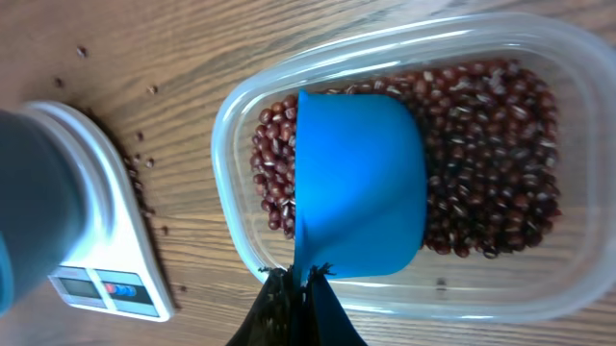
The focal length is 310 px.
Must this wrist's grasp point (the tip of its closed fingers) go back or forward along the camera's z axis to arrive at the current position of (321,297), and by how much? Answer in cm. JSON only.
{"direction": "back", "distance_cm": 2.3}

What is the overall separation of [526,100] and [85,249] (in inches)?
12.87

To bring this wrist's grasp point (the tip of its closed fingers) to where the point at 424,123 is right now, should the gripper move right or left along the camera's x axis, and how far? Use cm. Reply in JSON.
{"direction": "right", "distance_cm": 5.4}

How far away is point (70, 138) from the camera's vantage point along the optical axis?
0.24 meters

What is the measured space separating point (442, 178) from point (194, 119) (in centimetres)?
17.9

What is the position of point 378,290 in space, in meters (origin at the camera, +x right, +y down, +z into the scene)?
(0.053, 0.086, 0.224)

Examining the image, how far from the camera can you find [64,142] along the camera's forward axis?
23.9 cm

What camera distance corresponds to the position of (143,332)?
0.34m

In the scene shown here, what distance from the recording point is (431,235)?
15.3cm

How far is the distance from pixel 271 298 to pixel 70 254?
10.54 inches

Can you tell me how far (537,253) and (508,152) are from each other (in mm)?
88

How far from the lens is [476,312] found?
0.20m

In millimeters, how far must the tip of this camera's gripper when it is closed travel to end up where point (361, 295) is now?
153

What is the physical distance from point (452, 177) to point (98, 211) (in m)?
0.26

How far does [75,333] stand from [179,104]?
1.205 feet

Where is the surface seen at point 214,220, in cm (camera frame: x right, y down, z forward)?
(-7.6, 4.1, 26.0)

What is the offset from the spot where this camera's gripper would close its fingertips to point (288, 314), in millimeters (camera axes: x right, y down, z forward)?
(-3, -5, -30)

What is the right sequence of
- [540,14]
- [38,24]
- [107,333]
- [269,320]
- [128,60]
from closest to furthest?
[269,320]
[540,14]
[128,60]
[38,24]
[107,333]

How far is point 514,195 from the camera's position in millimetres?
134

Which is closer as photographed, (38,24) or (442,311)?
(442,311)

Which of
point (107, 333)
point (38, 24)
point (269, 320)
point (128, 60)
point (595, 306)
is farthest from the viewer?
point (107, 333)

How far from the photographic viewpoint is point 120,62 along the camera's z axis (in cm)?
24.7

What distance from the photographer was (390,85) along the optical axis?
14.2 centimetres

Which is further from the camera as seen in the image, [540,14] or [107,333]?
[107,333]

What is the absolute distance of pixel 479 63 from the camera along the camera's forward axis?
0.13 meters

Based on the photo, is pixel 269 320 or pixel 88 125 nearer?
pixel 269 320

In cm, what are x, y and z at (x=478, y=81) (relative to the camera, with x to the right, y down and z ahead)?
(7.2, -3.8, 12.9)
